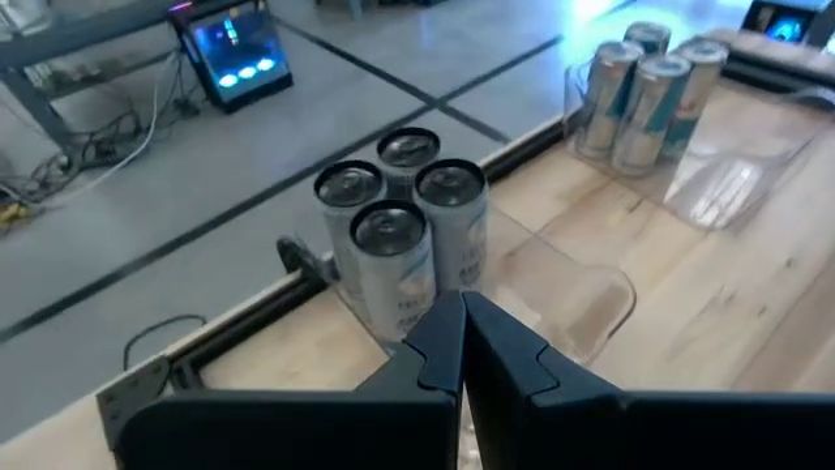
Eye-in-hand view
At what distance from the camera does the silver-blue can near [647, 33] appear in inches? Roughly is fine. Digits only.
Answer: 20
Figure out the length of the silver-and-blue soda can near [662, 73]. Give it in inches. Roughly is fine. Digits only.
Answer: 6
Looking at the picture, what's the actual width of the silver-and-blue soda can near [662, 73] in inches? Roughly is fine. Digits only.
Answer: 2
